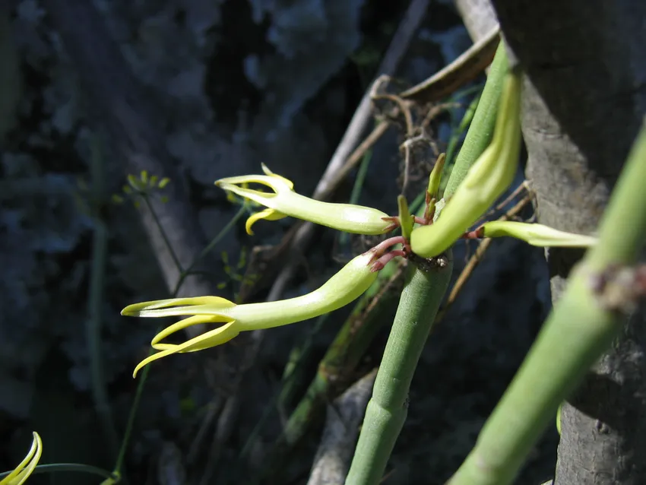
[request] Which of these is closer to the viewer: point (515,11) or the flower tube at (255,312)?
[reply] point (515,11)
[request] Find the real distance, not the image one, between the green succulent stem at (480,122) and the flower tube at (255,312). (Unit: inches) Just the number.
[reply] 1.5
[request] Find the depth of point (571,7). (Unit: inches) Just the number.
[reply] 3.4
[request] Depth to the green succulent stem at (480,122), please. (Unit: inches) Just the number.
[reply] 4.3
